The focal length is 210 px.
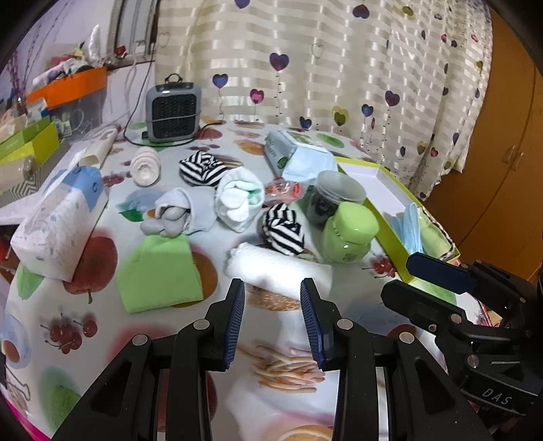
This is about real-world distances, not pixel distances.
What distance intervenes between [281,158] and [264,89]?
1.240 feet

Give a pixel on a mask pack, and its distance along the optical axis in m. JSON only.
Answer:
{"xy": [298, 156], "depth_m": 0.295}

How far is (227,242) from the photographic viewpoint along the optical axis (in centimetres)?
22.9

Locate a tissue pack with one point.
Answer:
[60, 224]

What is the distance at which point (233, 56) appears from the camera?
0.432 meters

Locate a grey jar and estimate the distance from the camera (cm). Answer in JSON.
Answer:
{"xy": [332, 199], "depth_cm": 23.6}

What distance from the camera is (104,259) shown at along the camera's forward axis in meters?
0.176

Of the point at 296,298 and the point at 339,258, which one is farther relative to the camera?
the point at 339,258

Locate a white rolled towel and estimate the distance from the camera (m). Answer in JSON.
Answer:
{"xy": [278, 267], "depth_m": 0.192}

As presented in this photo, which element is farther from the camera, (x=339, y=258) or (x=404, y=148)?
(x=404, y=148)

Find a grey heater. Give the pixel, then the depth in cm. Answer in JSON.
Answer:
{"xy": [173, 112], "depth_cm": 33.8}

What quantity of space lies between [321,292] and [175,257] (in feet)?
0.479

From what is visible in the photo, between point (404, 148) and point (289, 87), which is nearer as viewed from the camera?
point (289, 87)

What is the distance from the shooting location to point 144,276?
17.3 cm

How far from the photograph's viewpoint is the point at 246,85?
20.02 inches

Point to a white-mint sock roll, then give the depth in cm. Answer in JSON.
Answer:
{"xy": [239, 196], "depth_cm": 21.0}

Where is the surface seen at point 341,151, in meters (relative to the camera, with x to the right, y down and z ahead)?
(0.193, -0.215, 0.522)

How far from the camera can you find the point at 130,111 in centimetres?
48.8

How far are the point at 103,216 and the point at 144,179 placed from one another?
82mm

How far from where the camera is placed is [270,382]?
0.439 feet

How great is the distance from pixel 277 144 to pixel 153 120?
258 millimetres

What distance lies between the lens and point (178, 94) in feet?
1.031

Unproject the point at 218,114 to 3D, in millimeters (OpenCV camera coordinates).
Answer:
(-160, -352, 549)
